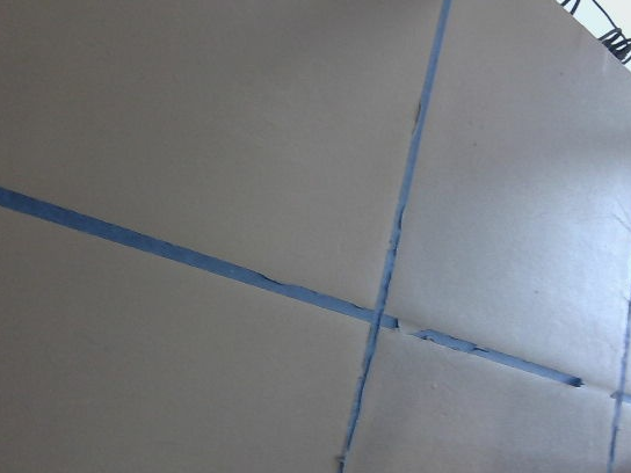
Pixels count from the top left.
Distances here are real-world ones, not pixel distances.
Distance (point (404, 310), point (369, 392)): 2.9 inches
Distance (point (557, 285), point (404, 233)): 8.9 inches
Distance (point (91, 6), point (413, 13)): 10.8 inches
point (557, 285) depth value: 22.8 inches
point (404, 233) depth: 17.9 inches
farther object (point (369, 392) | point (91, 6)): Point (369, 392)
